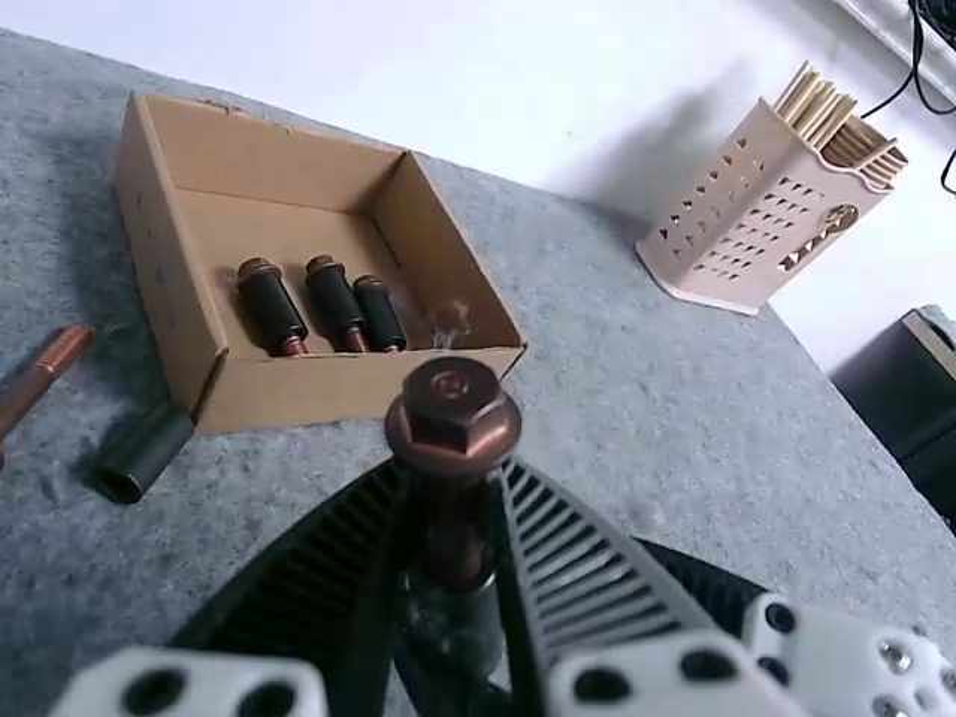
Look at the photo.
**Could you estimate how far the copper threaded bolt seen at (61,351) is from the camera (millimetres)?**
246 millimeters

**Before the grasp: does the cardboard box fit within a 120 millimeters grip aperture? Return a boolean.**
false

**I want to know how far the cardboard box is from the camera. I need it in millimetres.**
355 millimeters

